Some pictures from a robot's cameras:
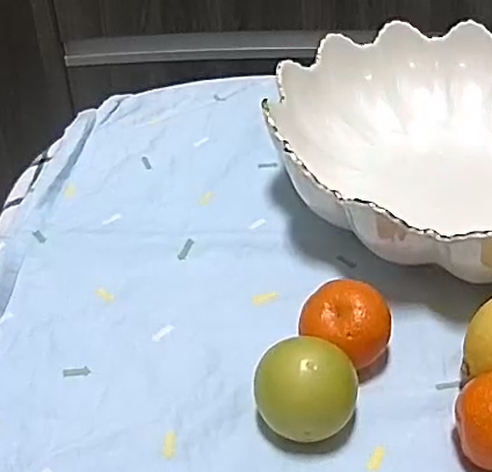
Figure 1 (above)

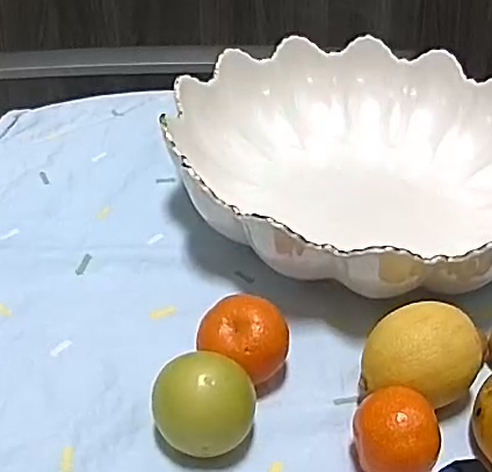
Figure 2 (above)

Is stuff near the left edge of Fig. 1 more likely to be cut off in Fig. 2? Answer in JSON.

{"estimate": "yes"}

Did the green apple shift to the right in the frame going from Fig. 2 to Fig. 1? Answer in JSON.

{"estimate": "yes"}

